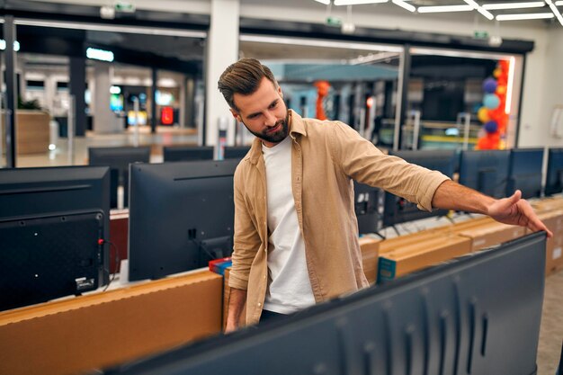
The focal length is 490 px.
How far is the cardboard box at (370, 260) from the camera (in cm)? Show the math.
Endpoints: (376, 237), (369, 284)
Real size: about 23.4 cm
Size in the image = sqrt((376 - 369)^2 + (284 - 237)^2) = 48 px
Distance from the camera = focal length * real size / size in the image = 490 * 23.4 / 48 = 238.9 cm
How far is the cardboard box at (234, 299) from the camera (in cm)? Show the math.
Endpoints: (230, 267), (230, 331)
Real size: about 25.1 cm
Size in the image = 331 - 267 = 64 px
Distance from the camera = focal length * real size / size in the image = 490 * 25.1 / 64 = 192.2 cm
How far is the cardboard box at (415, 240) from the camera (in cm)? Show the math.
Endpoints: (378, 255), (445, 233)
Real size: about 41.5 cm
Size in the image = sqrt((445 - 378)^2 + (255 - 233)^2) = 71 px
Distance from the camera = focal length * real size / size in the image = 490 * 41.5 / 71 = 286.4 cm
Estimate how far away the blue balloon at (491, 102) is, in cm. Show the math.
Endpoints: (482, 101), (500, 101)
Real size: about 29.3 cm
Size in the image = 500 - 482 = 18 px
Distance from the camera = focal length * real size / size in the image = 490 * 29.3 / 18 = 797.6 cm
